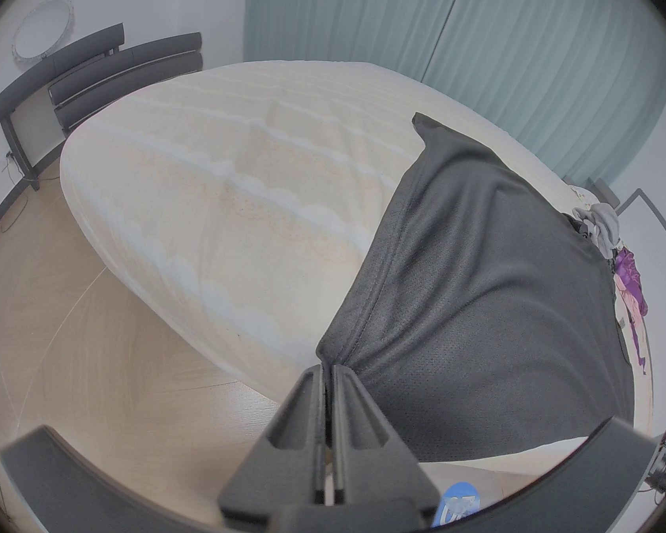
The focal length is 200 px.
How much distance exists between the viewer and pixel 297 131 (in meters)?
0.186

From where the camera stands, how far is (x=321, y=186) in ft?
0.483

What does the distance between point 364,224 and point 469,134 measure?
475mm

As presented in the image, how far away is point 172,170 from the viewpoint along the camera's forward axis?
0.126 metres

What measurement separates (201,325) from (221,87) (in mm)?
364

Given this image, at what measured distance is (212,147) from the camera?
146 millimetres

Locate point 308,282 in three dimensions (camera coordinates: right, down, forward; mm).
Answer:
(-13, 8, 108)

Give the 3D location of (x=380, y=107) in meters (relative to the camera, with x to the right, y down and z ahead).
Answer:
(0.083, -0.273, 0.295)

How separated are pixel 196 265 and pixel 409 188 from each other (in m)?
0.171

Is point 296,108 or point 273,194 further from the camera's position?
point 296,108

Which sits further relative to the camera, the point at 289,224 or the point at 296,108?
the point at 296,108

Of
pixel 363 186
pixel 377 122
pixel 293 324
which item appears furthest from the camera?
pixel 377 122

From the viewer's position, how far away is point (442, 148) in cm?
23.4

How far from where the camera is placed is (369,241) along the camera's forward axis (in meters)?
0.129

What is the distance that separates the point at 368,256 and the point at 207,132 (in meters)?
0.192

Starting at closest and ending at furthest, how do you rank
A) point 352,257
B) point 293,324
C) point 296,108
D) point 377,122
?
point 293,324
point 352,257
point 296,108
point 377,122

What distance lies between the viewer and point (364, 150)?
19.3 centimetres

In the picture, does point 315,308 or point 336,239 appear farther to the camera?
point 336,239

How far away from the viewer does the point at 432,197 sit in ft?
0.553

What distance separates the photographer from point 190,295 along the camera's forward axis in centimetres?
10.2

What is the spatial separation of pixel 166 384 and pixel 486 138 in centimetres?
104.0

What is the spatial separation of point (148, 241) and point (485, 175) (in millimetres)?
373

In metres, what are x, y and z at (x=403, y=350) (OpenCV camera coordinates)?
(0.035, 0.042, 0.096)
